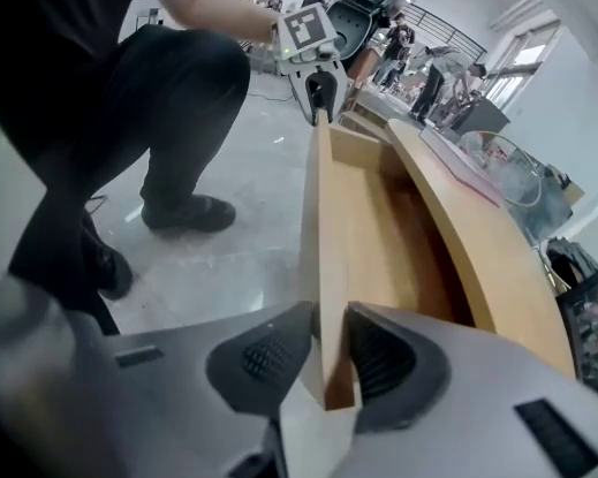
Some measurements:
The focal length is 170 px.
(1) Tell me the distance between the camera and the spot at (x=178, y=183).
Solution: approximately 380 millimeters
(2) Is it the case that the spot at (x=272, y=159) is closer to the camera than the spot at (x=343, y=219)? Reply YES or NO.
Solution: NO
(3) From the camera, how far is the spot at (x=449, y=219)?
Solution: approximately 124 millimeters
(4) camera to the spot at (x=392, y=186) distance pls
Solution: approximately 283 millimeters
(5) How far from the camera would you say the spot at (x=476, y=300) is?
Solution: approximately 90 millimeters
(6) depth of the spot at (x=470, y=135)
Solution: approximately 1065 millimeters
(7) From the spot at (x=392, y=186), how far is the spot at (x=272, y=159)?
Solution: approximately 711 millimeters
